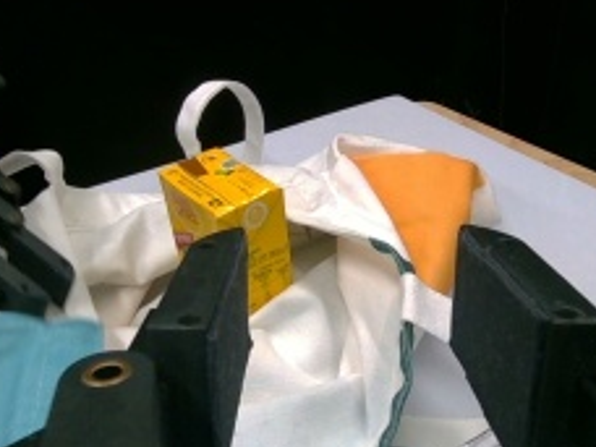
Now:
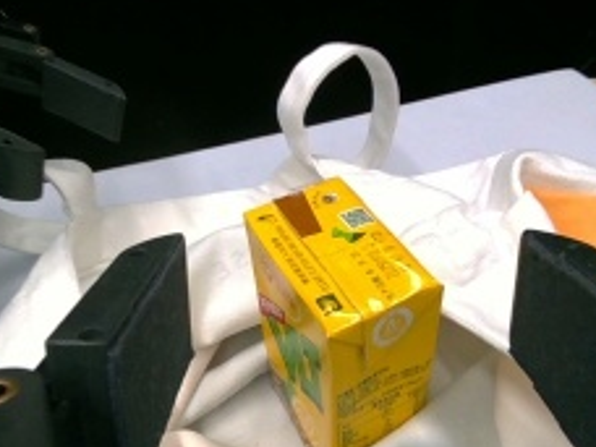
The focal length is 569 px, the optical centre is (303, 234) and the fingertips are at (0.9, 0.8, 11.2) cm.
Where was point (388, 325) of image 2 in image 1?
[253, 213]
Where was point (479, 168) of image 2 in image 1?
[320, 153]
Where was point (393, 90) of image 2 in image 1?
[258, 111]
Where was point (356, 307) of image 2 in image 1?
[232, 203]
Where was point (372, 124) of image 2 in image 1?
[247, 136]
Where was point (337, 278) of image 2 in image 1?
[219, 191]
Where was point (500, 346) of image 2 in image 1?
[337, 233]
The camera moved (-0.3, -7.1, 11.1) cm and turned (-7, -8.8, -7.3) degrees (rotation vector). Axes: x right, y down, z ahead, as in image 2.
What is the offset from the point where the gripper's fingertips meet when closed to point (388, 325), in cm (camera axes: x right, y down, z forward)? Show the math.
Same point in image 1: (253, 213)
Lens distortion: small
Corrected for the turn = (253, 213) rotated by (7, 8.8, 7.3) degrees = (348, 142)
Parallax in y = 142 - 325 = -183 px
Pixels from centre = 142 - 234 = -92 px
Depth = (focal length × move down - pixels from centre × move ahead) / parallax = (569 × (-7.1) - (-92) × 11.1) / (-183) = (-4039.9 - (-1021.2)) / (-183) = -3018.7 / (-183) = 16.5 cm
Right of the camera = (x - centre x) × depth / focal length = (388 - 303) × 16.5 / 569 = 2.5 cm
Down from the camera = (y - centre y) × depth / focal length = (325 - 234) × 16.5 / 569 = 2.6 cm
Offset = (right, down, depth) - fingertips = (2.5, 2.6, 16.5) - (0.9, 0.8, 11.2) = (1.6, 1.8, 5.3) cm
Between the fingers? no
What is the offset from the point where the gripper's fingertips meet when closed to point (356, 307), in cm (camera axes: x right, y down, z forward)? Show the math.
Same point in image 1: (232, 203)
Lens distortion: small
Corrected for the turn = (232, 203) rotated by (7, 8.8, 7.3) degrees = (328, 130)
Parallax in y = 130 - 307 = -177 px
Pixels from centre = 130 - 234 = -104 px
Depth = (focal length × move down - pixels from centre × move ahead) / parallax = (569 × (-7.1) - (-104) × 11.1) / (-177) = (-4039.9 - (-1154.4)) / (-177) = -2885.5 / (-177) = 16.3 cm
Right of the camera = (x - centre x) × depth / focal length = (356 - 303) × 16.3 / 569 = 1.5 cm
Down from the camera = (y - centre y) × depth / focal length = (307 - 234) × 16.3 / 569 = 2.1 cm
Offset = (right, down, depth) - fingertips = (1.5, 2.1, 16.3) - (0.9, 0.8, 11.2) = (0.6, 1.3, 5.1) cm
Between the fingers? no
